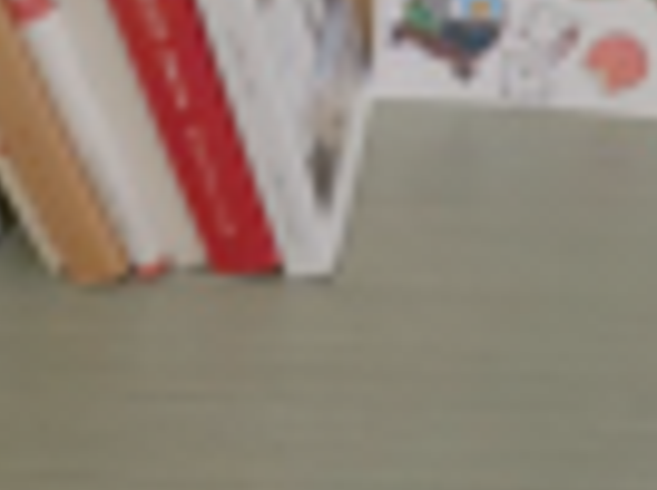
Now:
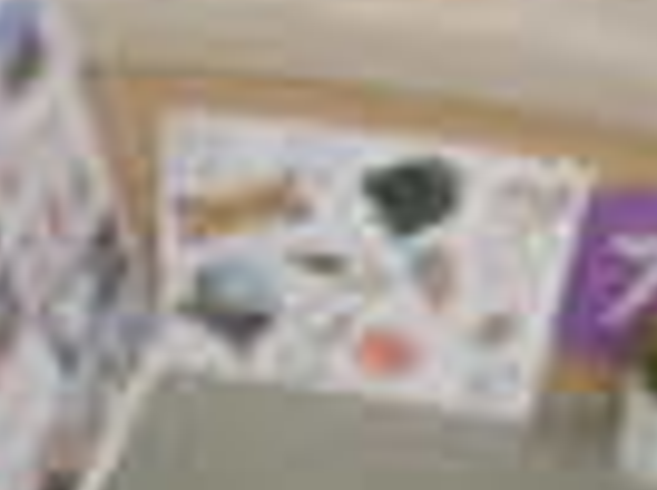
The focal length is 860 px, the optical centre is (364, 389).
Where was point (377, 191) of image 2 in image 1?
out of view
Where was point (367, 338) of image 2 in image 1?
[597, 46]
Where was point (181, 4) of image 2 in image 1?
out of view
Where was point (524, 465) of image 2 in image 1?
out of view
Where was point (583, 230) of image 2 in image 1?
out of view
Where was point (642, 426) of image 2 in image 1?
out of view
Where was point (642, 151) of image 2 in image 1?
out of view
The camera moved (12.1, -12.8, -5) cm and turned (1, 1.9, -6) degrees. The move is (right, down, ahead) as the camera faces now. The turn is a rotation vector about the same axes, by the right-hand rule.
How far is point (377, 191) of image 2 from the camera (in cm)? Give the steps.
Same point in image 1: out of view, so can't triangulate
Estimated depth ≈ 41.2 cm
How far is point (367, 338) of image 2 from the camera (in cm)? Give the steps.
Same point in image 1: (597, 46)
Lens distortion: too large to triangulate
Estimated depth ≈ 45.9 cm
